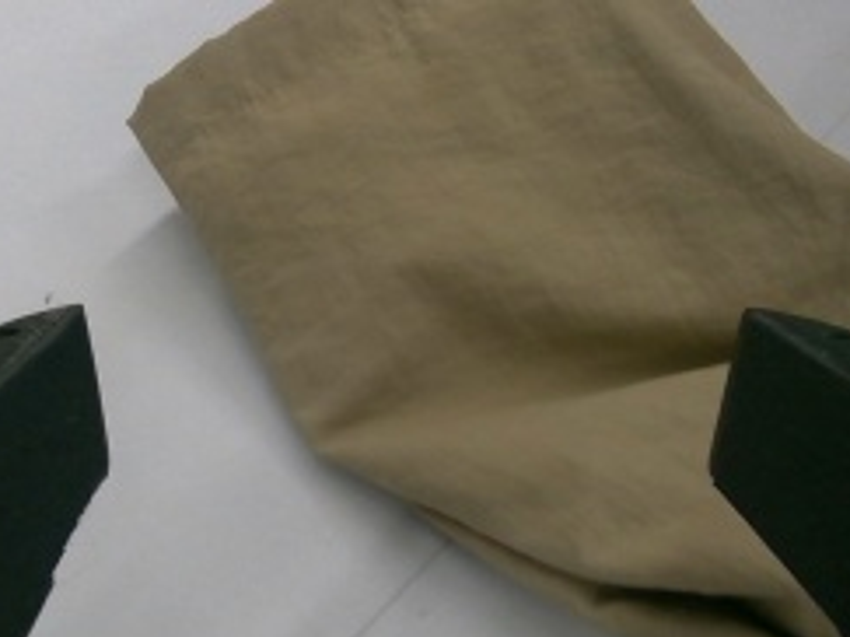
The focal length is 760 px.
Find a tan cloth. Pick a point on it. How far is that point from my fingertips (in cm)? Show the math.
Where the fingertips would meet: at (394, 387), depth ≈ 10.8 cm
Tan cloth: at (501, 187), depth ≈ 18.7 cm
Ahead = object depth − fingertip depth = 18.7 − 10.8 = 7.9 cm
Right of the fingertips ≈ 3.0 cm
Down from the fingertips ≈ -5.3 cm
Distance = √(ahead² + right² + down²) = √(7.9² + 3.0² + (-5.3)²) = 10.0 cm
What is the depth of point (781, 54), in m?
0.318
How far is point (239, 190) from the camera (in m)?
0.195
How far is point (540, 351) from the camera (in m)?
0.190
